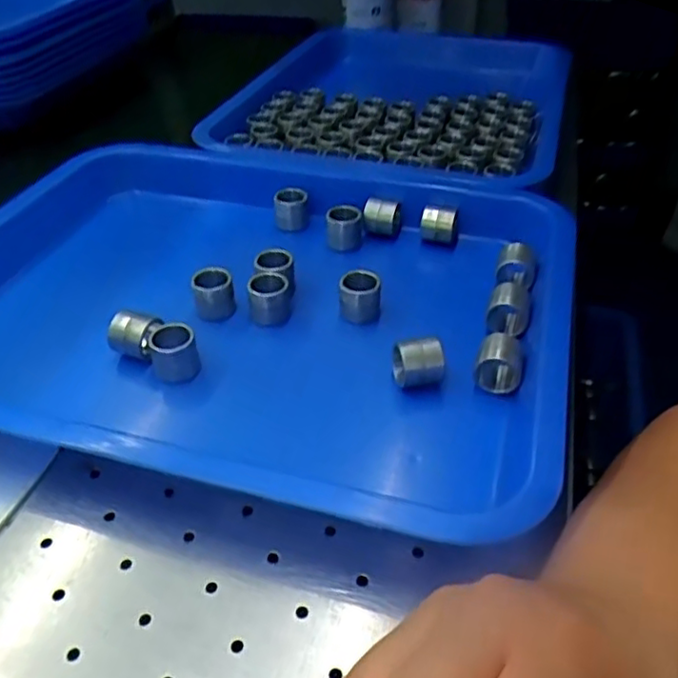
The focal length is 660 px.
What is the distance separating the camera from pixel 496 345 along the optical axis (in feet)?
1.145

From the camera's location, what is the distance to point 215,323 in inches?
15.83

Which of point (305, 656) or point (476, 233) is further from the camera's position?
point (476, 233)

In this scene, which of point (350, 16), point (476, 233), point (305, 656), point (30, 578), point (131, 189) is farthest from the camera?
point (350, 16)

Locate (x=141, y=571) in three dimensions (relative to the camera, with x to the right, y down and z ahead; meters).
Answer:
(-0.084, 0.099, 0.280)

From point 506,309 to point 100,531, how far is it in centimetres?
24.6

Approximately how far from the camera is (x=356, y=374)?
0.375 m

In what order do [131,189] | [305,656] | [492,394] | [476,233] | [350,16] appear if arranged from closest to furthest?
[305,656]
[492,394]
[476,233]
[131,189]
[350,16]

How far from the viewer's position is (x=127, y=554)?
28.6cm

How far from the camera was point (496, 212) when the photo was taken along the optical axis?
1.560ft

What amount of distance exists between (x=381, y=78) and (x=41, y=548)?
2.269 feet

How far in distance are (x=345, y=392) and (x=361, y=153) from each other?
258mm

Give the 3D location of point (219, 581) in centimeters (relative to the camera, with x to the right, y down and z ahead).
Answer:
(-5.0, 10.2, 27.7)

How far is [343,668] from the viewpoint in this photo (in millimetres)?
249

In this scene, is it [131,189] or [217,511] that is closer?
[217,511]

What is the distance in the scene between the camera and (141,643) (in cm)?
25.7

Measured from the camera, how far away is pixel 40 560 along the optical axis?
0.937 ft

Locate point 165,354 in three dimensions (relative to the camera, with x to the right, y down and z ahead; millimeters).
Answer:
(-94, 9, 357)

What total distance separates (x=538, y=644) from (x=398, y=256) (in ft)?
1.136

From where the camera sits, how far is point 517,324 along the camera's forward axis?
0.388 meters

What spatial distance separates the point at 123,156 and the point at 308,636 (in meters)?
0.403

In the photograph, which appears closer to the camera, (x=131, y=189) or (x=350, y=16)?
(x=131, y=189)

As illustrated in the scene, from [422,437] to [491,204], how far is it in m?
0.218
